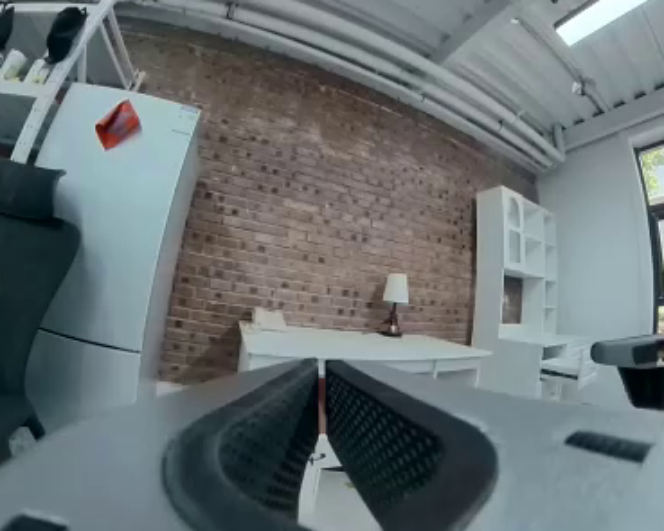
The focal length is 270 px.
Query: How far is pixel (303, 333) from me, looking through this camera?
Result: 135.0 cm
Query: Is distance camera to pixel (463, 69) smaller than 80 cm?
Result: no
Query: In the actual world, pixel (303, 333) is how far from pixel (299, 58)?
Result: 181.7 cm
